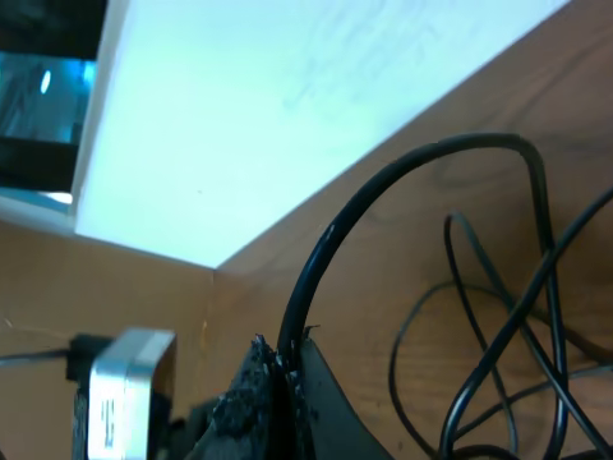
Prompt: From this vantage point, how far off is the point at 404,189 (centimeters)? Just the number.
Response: 51.5

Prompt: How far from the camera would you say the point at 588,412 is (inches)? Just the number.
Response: 11.4

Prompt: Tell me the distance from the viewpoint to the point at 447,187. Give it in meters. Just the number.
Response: 0.455

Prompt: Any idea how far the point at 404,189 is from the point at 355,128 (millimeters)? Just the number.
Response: 109

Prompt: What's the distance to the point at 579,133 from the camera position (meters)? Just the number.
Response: 0.351

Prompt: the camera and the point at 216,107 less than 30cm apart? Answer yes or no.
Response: No.

